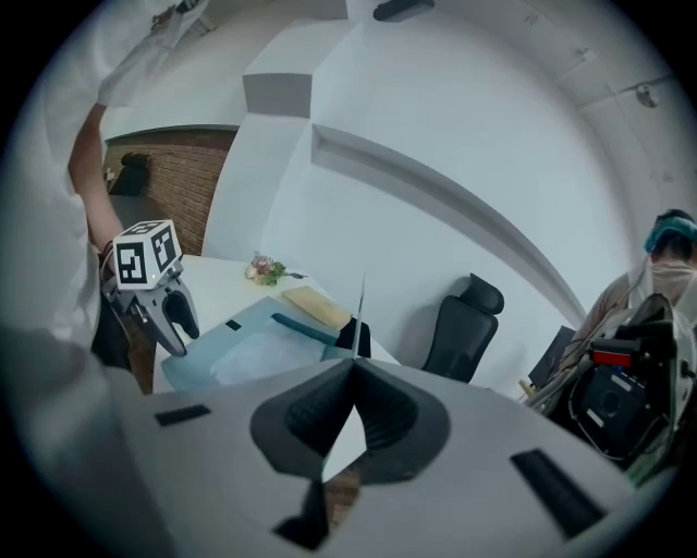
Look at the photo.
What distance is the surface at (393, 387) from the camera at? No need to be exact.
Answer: around 3in
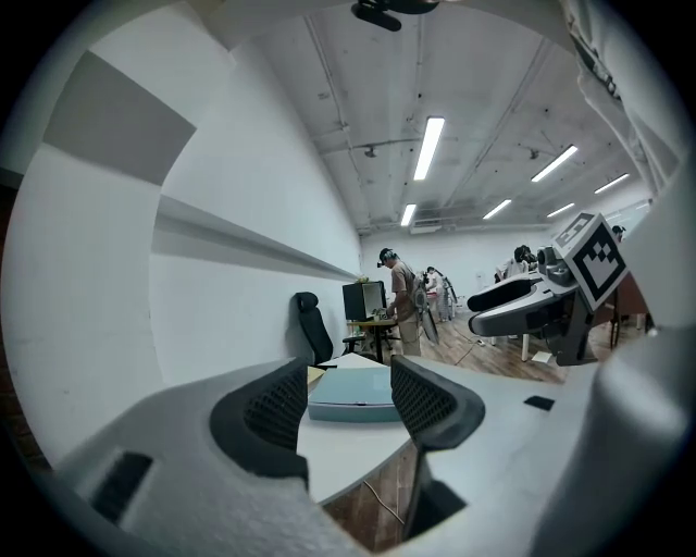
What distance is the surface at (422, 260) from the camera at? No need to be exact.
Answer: around 197in
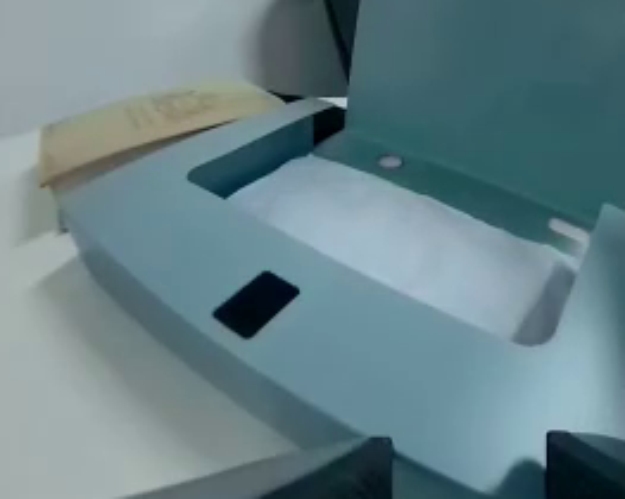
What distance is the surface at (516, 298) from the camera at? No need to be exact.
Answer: around 8in
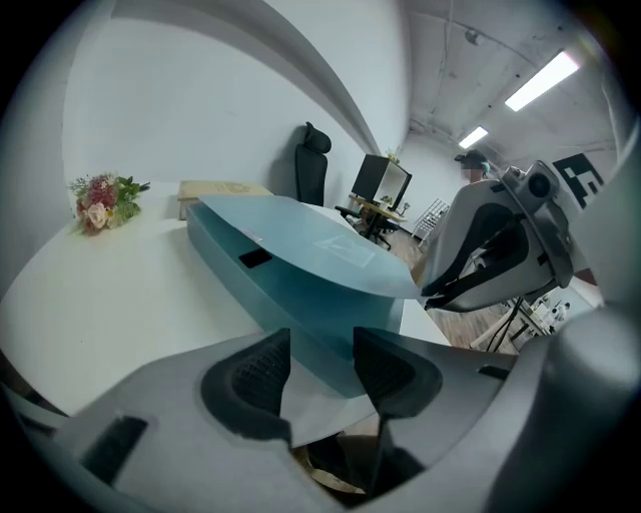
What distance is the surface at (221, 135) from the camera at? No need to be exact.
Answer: around 20in
